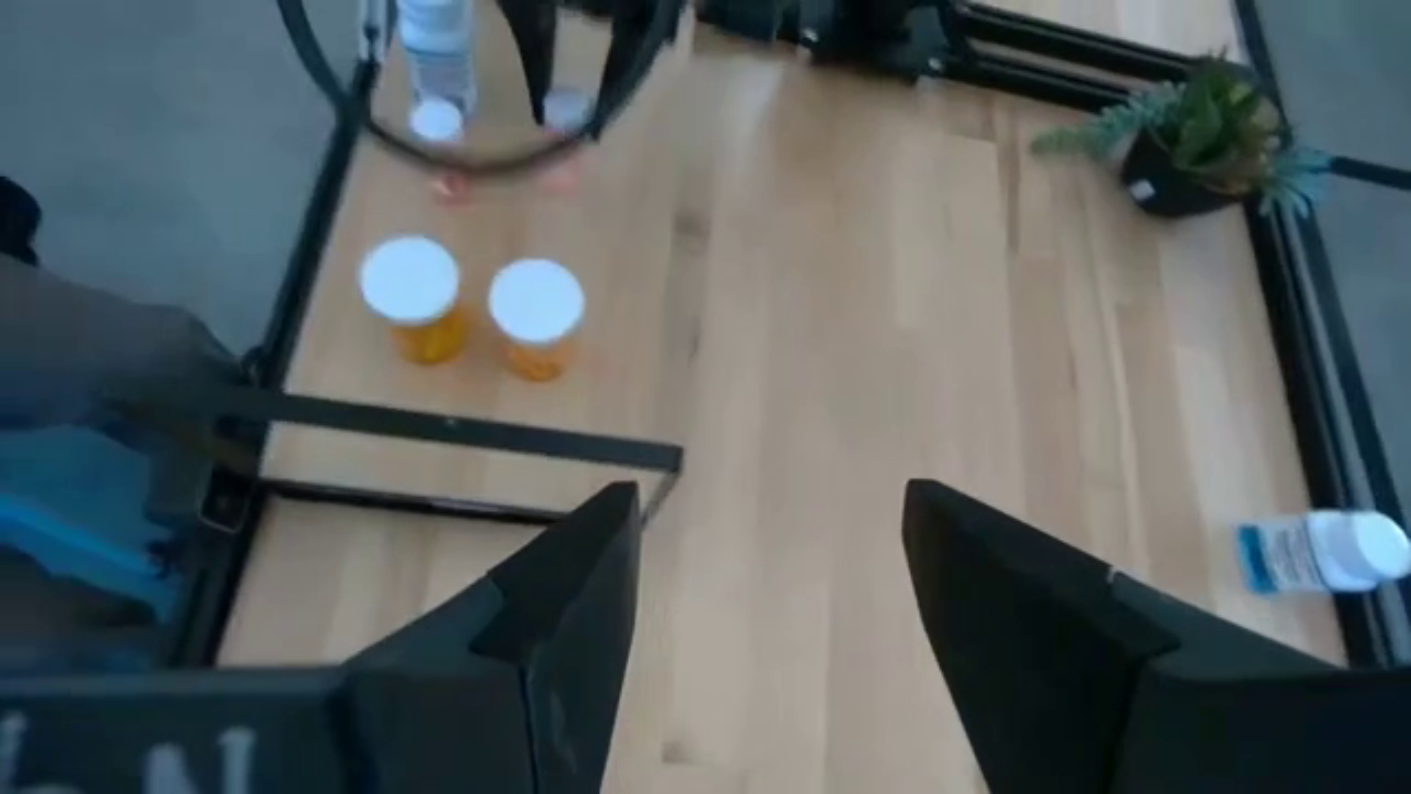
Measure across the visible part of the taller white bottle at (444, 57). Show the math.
True size ≈ 3.5 cm
Opposite edges: (409, 59), (473, 57)
Size in pixels = √((473 − 409)² + (59 − 57)²) = 64 px
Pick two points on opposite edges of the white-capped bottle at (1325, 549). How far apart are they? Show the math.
True size ≈ 5.1 cm
Opposite edges: (1324, 510), (1326, 589)
Size in pixels = √((1326 − 1324)² + (589 − 510)²) = 79 px
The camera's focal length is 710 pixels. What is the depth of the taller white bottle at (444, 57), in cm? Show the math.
Depth = focal length × true size / size in pixels = 710 × 3.5 / 64 = 38.8 cm
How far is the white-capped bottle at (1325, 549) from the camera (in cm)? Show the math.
Depth = focal length × true size / size in pixels = 710 × 5.1 / 79 = 45.8 cm
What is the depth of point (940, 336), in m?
0.524
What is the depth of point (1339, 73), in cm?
209.0
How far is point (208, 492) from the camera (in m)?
0.342
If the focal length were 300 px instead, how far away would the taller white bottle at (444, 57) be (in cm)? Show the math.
Depth = focal length × true size / size in pixels = 300 × 3.5 / 64 = 16.4 cm
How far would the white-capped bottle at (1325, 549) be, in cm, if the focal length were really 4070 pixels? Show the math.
Depth = focal length × true size / size in pixels = 4070 × 5.1 / 79 = 262.7 cm
